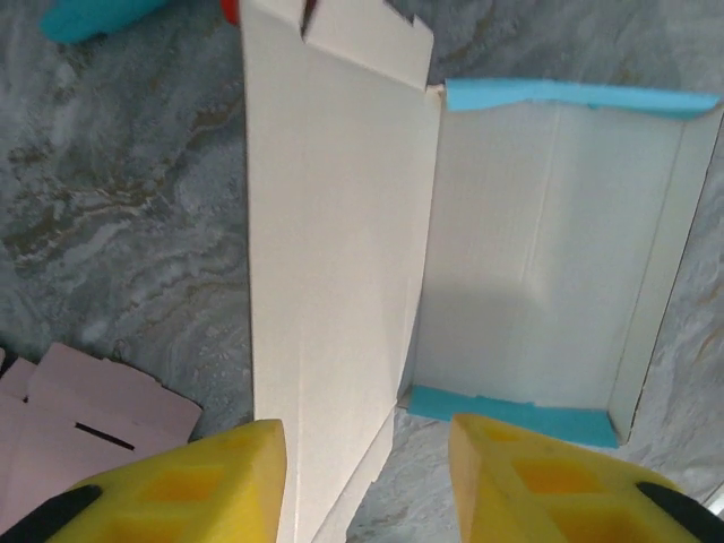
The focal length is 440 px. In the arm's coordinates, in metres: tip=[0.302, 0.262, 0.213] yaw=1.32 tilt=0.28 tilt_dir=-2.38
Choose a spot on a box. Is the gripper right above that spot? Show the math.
Box: at (468, 242)
Where the gripper would land: (439, 237)
Gap right in the image ≈ 0.018 m
Gap up in the image ≈ -0.003 m
Image right, in the arm's axes = (cos(yaw), sin(yaw)) = (cos(1.32), sin(1.32)) = (0.248, 0.969)
Image up, in the arm's axes = (-sin(yaw), cos(yaw)) = (-0.969, 0.248)
Move = gap right × image right + gap up × image up = 0.018 × (0.248, 0.969) + (-0.003) × (-0.969, 0.248) = (0.007, 0.017) m
Target = tip + move = (0.302, 0.262) + (0.007, 0.017) = (0.309, 0.279) m
Distance to move = √(0.007² + 0.017²) = 0.018 m
Lined up (within 0.02 m)? 0.018 < 0.02, so yes
